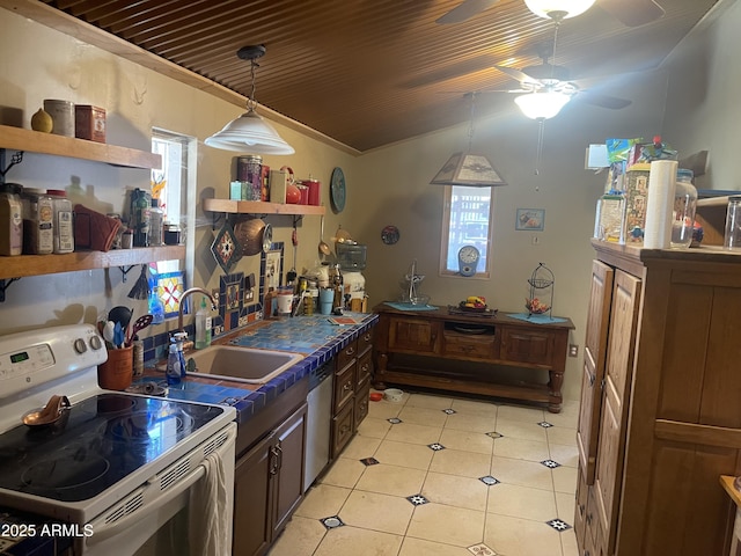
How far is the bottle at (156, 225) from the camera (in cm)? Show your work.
Edges: (156, 198), (155, 246)
Physical size ~ 19.0 cm
Apparent size = sqrt((156 - 155)**2 + (246 - 198)**2) = 48 px
Focal length ~ 530 px
Depth = focal length * physical size / apparent size = 530 * 19.0 / 48 = 209.8 cm
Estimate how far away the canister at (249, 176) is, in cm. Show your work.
Edges: (251, 155), (251, 199)
Physical size ~ 24.6 cm
Apparent size = 199 - 155 = 44 px
Depth = focal length * physical size / apparent size = 530 * 24.6 / 44 = 296.3 cm
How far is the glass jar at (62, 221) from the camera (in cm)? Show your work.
Edges: (58, 189), (65, 253)
Physical size ~ 19.3 cm
Apparent size = sqrt((65 - 58)**2 + (253 - 189)**2) = 64 px
Depth = focal length * physical size / apparent size = 530 * 19.3 / 64 = 159.8 cm
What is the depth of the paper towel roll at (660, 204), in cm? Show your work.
Edges: (664, 159), (656, 248)
Physical size ~ 27.2 cm
Apparent size = sqrt((664 - 656)**2 + (248 - 159)**2) = 89 px
Depth = focal length * physical size / apparent size = 530 * 27.2 / 89 = 162.0 cm
